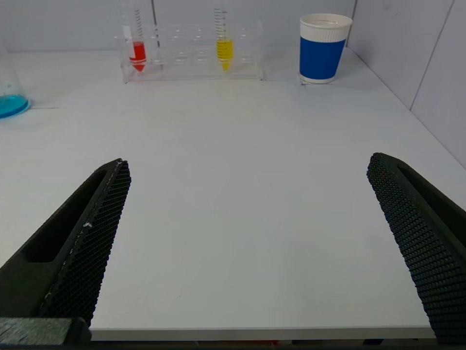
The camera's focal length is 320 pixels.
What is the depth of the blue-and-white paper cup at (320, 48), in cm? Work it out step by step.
Physical size: about 6.3 cm
Endpoints: (300, 48), (342, 49)
Size in pixels = sqrt((342 - 300)^2 + (49 - 48)^2) = 42 px
Depth = focal length * physical size / size in pixels = 320 * 6.3 / 42 = 48.0 cm
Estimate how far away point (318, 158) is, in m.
0.358
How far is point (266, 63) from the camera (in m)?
0.587
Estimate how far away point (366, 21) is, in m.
0.569
